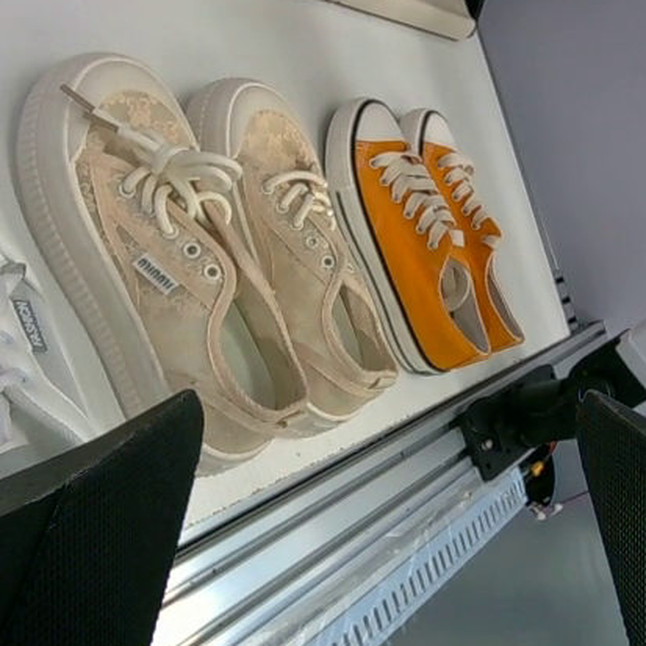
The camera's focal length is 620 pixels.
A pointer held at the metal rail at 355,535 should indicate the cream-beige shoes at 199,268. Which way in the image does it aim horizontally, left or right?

left

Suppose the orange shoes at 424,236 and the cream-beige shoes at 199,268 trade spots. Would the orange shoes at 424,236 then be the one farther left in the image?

yes

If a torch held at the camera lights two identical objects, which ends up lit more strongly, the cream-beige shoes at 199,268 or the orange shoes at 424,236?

the cream-beige shoes

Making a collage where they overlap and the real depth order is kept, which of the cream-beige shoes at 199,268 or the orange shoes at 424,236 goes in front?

the cream-beige shoes

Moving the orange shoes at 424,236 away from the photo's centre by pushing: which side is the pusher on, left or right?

left

